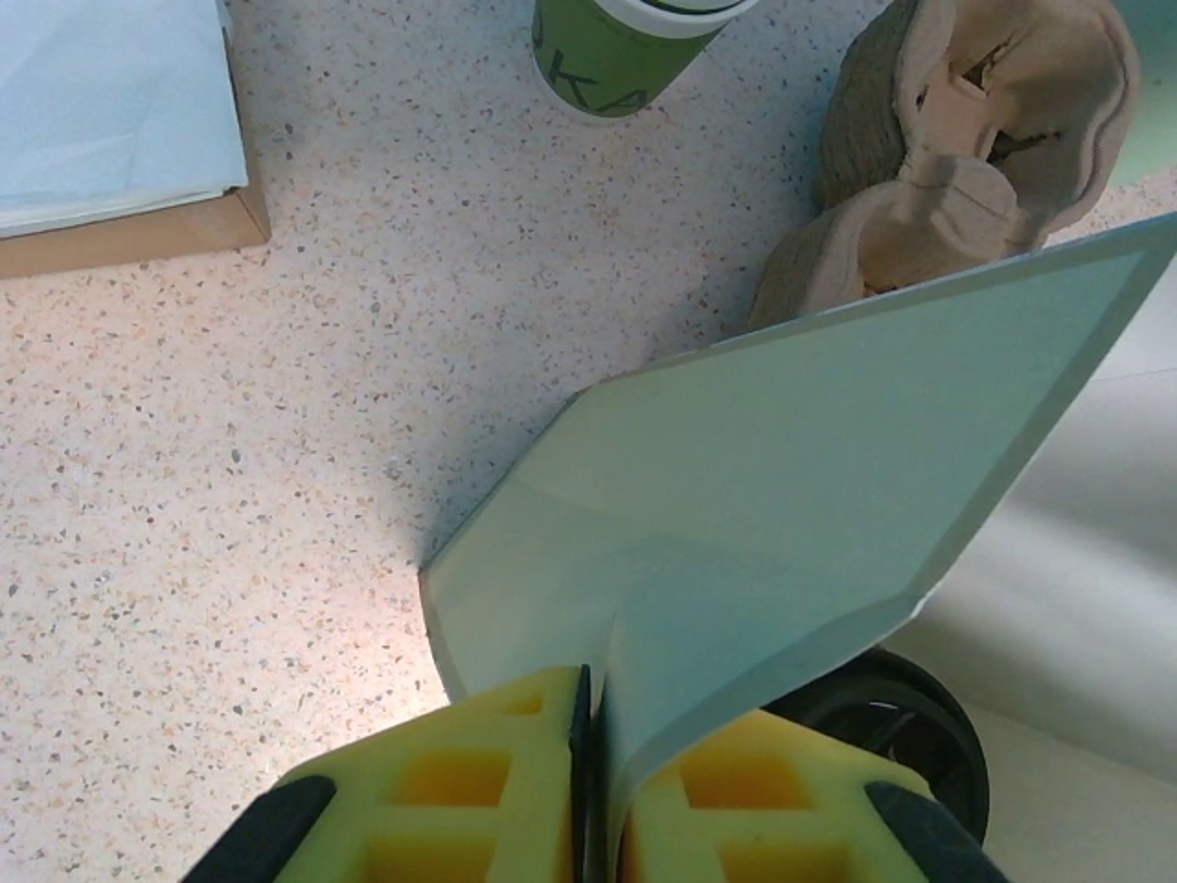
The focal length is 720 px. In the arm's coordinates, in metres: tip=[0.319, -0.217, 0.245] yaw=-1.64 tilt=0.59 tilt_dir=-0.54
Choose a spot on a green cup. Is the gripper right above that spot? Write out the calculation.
Green cup: pixel (607, 54)
Spot straight below the gripper: (454, 546)
Error right in the picture: about 0.050 m
Error up in the picture: about 0.187 m
Picture right, in the arm's axes = (cos(yaw), sin(yaw)) = (cos(-1.64), sin(-1.64)) = (-0.069, -0.998)
Picture up, in the arm's axes = (-sin(yaw), cos(yaw)) = (0.998, -0.069)
Move = error right * picture right + error up * picture up = 0.050 * (-0.069, -0.998) + 0.187 * (0.998, -0.069) = (0.183, -0.063) m
Goal = tip + move = (0.319, -0.217) + (0.183, -0.063) = (0.502, -0.280) m
Length of the move = sqrt(0.183^2 + (-0.063)^2) = 0.194 m
Lined up (within 0.02 m)? 0.194 >= 0.02, so no
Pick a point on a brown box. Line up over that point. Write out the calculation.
Brown box: pixel (234, 219)
Spot straight below the gripper: (454, 546)
Error right in the picture: about -0.084 m
Error up in the picture: about 0.125 m
Picture right, in the arm's axes = (cos(yaw), sin(yaw)) = (cos(-1.64), sin(-1.64)) = (-0.069, -0.998)
Picture up, in the arm's axes = (-sin(yaw), cos(yaw)) = (0.998, -0.069)
Move = error right * picture right + error up * picture up = -0.084 * (-0.069, -0.998) + 0.125 * (0.998, -0.069) = (0.131, 0.075) m
Goal = tip + move = (0.319, -0.217) + (0.131, 0.075) = (0.450, -0.142) m
Length of the move = sqrt(0.131^2 + 0.075^2) = 0.151 m
Lined up before moving (within 0.02 m)? 0.151 >= 0.02, so no
